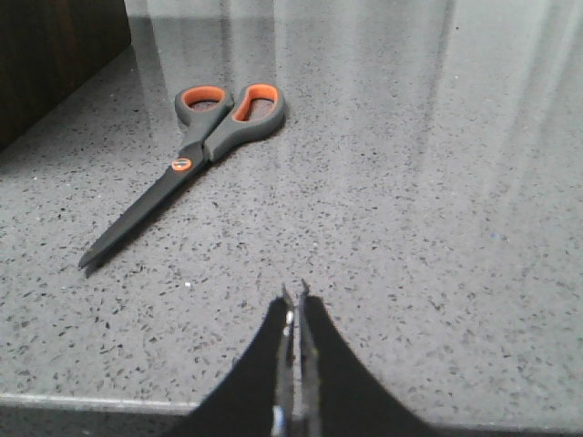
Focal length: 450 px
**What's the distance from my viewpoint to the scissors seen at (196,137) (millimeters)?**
about 278 millimeters

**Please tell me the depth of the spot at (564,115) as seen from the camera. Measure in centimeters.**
about 32.4 centimeters

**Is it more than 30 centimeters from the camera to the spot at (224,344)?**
no

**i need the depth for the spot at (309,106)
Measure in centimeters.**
about 33.5 centimeters

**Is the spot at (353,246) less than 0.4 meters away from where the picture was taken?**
yes

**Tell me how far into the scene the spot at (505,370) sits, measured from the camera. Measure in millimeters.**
about 164 millimeters

